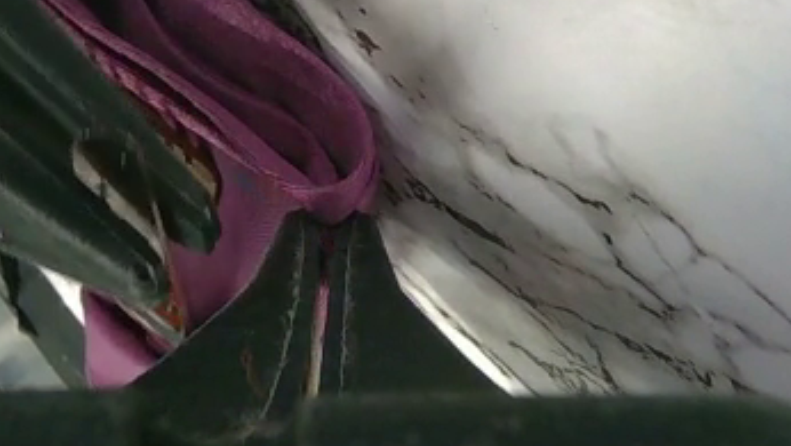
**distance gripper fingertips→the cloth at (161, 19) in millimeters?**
Looks like 49 millimeters.

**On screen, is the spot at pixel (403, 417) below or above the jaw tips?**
In the picture, the spot at pixel (403, 417) is below the jaw tips.

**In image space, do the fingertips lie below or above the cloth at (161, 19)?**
In the frame, the fingertips are below the cloth at (161, 19).

